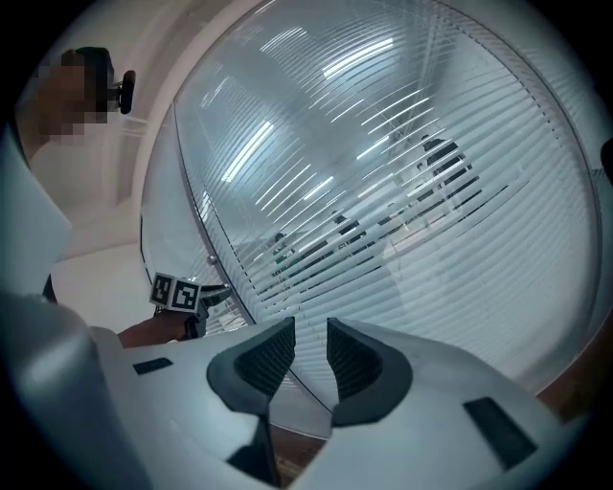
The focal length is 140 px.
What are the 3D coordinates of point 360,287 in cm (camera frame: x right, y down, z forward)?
(9.0, 7.5, 23.3)

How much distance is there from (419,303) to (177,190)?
0.78m

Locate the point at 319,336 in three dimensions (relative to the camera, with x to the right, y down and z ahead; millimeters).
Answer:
(25, 201, 280)

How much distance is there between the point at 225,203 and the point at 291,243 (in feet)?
0.70

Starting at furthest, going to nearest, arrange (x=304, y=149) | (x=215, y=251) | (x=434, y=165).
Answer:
(x=215, y=251) → (x=304, y=149) → (x=434, y=165)

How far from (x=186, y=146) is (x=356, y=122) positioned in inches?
23.48

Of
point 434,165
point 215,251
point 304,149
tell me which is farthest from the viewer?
point 215,251

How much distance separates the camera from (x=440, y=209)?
0.16 meters

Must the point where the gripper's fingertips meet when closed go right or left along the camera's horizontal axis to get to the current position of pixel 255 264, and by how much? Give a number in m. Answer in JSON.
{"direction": "left", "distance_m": 0.113}

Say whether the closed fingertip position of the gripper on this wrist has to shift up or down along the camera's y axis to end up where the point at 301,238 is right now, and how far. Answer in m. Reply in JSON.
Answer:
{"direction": "up", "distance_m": 0.062}

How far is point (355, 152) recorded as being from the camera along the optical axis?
200 millimetres

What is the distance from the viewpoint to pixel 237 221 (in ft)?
1.06

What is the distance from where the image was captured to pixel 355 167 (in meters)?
0.20

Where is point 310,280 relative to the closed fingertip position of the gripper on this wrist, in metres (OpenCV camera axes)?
(0.013, 0.018, 0.163)

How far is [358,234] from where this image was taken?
221 millimetres

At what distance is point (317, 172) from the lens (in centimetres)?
23.1

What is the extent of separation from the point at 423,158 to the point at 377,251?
0.522 feet

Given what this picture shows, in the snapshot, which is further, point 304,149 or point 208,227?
point 208,227

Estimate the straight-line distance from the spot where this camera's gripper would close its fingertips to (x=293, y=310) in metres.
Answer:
0.21

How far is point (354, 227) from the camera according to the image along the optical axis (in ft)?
0.73

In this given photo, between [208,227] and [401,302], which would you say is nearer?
[401,302]

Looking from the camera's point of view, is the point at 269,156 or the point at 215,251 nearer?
the point at 269,156

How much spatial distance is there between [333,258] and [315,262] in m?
0.04

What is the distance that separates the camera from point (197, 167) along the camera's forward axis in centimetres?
36.4

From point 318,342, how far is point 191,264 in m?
0.51

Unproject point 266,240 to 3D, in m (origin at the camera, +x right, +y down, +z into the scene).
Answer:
(-0.086, -0.006, 0.295)

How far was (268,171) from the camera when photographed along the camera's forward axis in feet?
0.88
